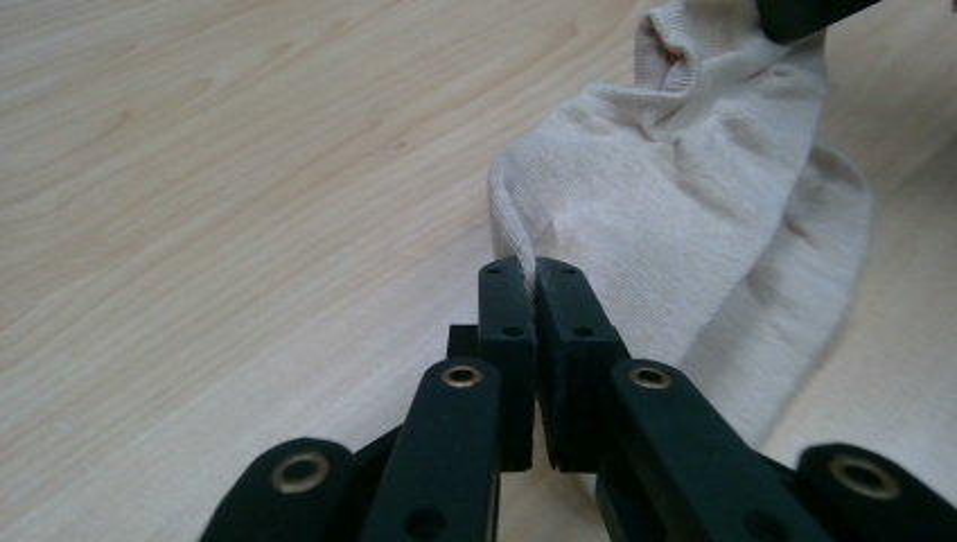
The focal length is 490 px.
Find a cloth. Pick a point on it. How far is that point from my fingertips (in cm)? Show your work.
Where the fingertips would meet: pixel (520, 303), depth ~ 11.4 cm
Cloth: pixel (673, 186), depth ~ 16.8 cm
Ahead = object depth - fingertip depth = 16.8 - 11.4 = 5.4 cm
Right of the fingertips ~ 5.7 cm
Down from the fingertips ~ -3.7 cm
Total distance = sqrt(ahead**2 + right**2 + down**2) = sqrt(5.4**2 + 5.7**2 + (-3.7)**2) = 8.7 cm
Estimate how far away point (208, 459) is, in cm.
15.0
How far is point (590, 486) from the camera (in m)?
0.141
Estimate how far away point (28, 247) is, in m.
0.200
